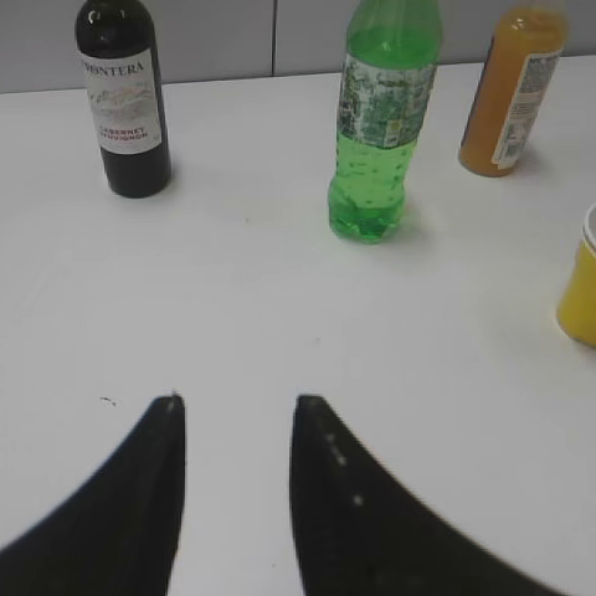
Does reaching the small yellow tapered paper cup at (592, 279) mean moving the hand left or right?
right
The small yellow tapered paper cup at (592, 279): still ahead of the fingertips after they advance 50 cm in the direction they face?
No.
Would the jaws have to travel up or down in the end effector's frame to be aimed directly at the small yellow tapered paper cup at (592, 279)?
Down.
